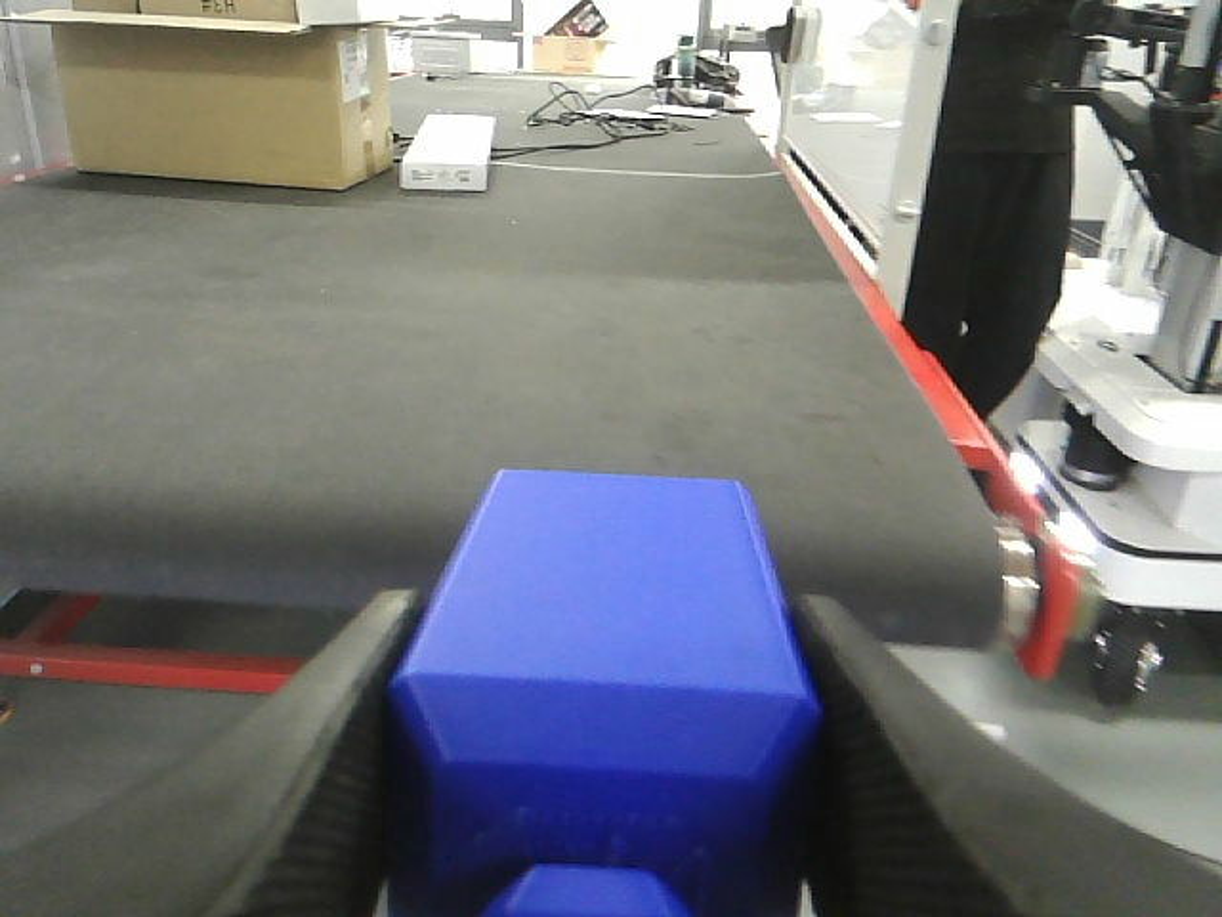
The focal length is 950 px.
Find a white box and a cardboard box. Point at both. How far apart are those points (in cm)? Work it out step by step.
White box: pixel (447, 157), depth ≈ 160.4 cm
Cardboard box: pixel (205, 100), depth ≈ 148.3 cm
Difference in the image plane ≈ 35.8 cm
Depth difference = 160.4 - 148.3 = 12.1 cm
Distance = sqrt(difference in the image plane^2 + depth difference^2) = sqrt(35.8^2 + 12.1^2) = 37.8 cm
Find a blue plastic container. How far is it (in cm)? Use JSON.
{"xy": [604, 702], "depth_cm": 9.1}
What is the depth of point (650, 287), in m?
1.111
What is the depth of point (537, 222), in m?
1.396
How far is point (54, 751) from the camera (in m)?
1.415
